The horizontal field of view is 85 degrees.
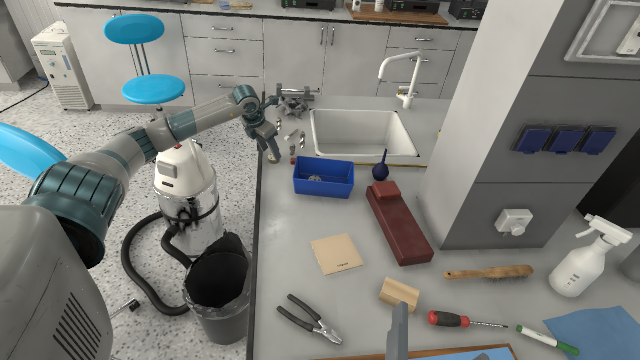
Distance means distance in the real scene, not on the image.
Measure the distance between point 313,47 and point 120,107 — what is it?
1.76 meters

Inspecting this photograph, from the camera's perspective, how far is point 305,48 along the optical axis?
2804 millimetres

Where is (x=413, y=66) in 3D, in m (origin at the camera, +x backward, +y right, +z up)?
(-2.994, 0.804, 0.976)

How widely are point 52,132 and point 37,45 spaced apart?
65.4 cm

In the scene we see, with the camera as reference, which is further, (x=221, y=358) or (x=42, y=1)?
(x=42, y=1)

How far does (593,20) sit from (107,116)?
333.8 centimetres

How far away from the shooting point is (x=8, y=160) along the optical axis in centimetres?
106.2

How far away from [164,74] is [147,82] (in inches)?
7.23

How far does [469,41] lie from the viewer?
289.5 centimetres

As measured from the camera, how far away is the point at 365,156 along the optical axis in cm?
136.2

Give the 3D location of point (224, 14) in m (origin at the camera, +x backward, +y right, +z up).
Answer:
(-2.567, -0.704, 1.221)

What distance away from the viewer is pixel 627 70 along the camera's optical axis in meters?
0.69

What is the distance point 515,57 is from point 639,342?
0.79 meters

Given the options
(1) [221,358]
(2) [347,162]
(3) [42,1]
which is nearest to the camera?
(2) [347,162]

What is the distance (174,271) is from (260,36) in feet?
6.02

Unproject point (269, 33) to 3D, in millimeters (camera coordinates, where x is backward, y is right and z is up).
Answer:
(-2700, -392, 1137)

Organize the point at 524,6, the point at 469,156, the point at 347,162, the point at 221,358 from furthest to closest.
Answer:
the point at 221,358 > the point at 347,162 > the point at 469,156 > the point at 524,6

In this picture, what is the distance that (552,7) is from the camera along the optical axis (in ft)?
2.01

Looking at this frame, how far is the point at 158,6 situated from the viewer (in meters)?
2.53

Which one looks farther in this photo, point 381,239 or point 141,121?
point 141,121

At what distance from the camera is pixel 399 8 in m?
2.85

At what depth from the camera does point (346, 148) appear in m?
1.71

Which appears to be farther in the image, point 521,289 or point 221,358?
point 221,358
